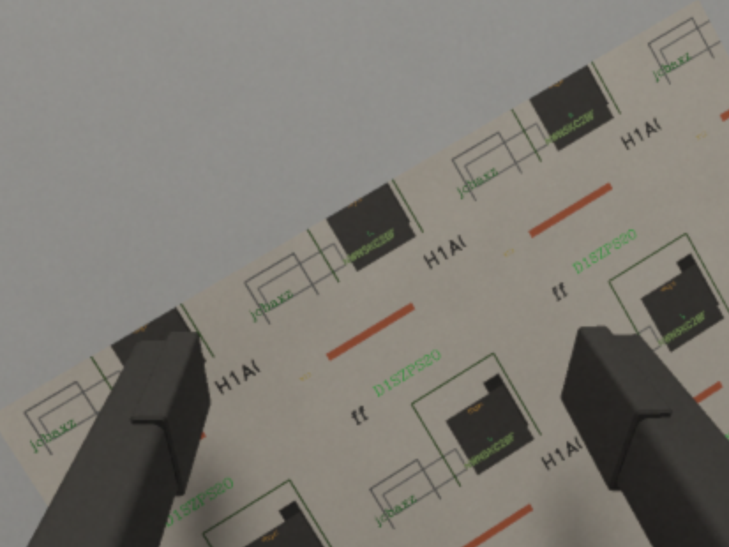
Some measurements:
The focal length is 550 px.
If I'm looking through this camera, how far away is pixel x=350, y=39?
Answer: 14.2 centimeters
Estimate the real-world distance between pixel x=549, y=60 and pixel x=353, y=426.
Answer: 10.7 centimeters
Give the depth of pixel x=420, y=307 relative to the camera.
Answer: 14.1 centimeters
Checking: how far is pixel x=701, y=325 from my camera right now?
Answer: 15.1 centimeters
Find the distance between pixel x=350, y=39 and pixel x=179, y=2.
Answer: 4.3 centimeters
camera to pixel x=209, y=41 distance pls
Answer: 13.7 centimeters
Quick one: depth of pixel x=179, y=2?
Answer: 13.7 centimeters
